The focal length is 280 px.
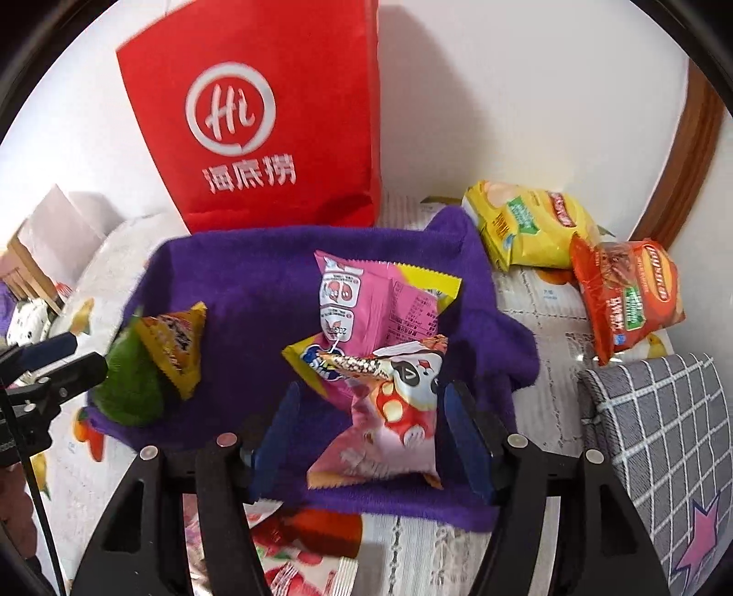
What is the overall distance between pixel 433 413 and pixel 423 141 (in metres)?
0.303

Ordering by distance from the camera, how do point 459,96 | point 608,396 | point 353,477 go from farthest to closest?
point 459,96
point 608,396
point 353,477

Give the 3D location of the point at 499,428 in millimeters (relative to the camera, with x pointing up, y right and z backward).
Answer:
(-37, 40, -78)

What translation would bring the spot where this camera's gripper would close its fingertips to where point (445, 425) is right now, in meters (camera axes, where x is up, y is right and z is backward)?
(-0.039, 0.048, -0.043)

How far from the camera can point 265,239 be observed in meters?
0.248

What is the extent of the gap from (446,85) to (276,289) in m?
0.285

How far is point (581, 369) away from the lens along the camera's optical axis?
195mm

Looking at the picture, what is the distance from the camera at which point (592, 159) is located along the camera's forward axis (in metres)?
0.260

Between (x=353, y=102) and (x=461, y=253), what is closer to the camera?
(x=353, y=102)

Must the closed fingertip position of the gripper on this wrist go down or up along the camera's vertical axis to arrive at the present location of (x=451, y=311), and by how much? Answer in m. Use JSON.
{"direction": "up", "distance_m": 0.037}

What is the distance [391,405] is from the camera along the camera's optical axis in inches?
4.72

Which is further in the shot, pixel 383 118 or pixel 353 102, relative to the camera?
pixel 383 118

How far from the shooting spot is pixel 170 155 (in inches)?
7.39

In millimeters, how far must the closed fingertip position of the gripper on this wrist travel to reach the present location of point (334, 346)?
45

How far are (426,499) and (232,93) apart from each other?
299 mm

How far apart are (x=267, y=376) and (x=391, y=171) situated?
27.8 centimetres

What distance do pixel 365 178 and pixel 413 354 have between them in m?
0.162

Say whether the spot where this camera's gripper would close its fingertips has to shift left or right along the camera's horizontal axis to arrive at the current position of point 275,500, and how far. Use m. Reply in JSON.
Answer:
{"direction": "left", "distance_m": 0.057}

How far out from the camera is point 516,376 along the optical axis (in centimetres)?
16.1

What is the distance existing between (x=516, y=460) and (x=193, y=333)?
0.227 meters

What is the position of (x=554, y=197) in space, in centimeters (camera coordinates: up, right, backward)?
(13.1, 20.8, -25.4)

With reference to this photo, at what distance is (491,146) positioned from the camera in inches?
11.08

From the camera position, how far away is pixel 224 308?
0.234m

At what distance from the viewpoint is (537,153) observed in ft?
0.907

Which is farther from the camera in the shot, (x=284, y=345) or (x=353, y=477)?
(x=284, y=345)

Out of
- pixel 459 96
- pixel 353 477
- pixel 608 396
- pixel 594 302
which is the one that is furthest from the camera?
pixel 459 96

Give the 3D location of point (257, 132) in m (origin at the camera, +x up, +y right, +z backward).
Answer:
(0.144, -0.093, -0.180)
